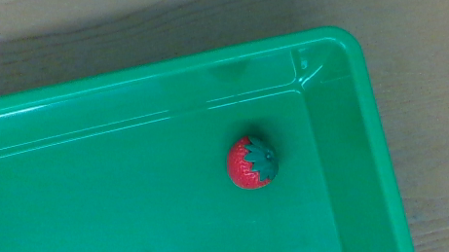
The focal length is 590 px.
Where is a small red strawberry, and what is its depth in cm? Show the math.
Position in the image: (251, 160)
Endpoints: (232, 145), (269, 182)
Apparent size = sqrt((269 - 232)**2 + (182 - 145)**2) = 52 px
Actual size ~ 4.4 cm
Depth = focal length * actual size / apparent size = 590 * 4.4 / 52 = 49.9 cm
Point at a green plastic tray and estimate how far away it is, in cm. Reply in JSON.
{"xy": [87, 198], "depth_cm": 52.9}
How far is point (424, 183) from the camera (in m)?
0.548
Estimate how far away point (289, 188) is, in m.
0.537
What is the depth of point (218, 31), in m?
0.549
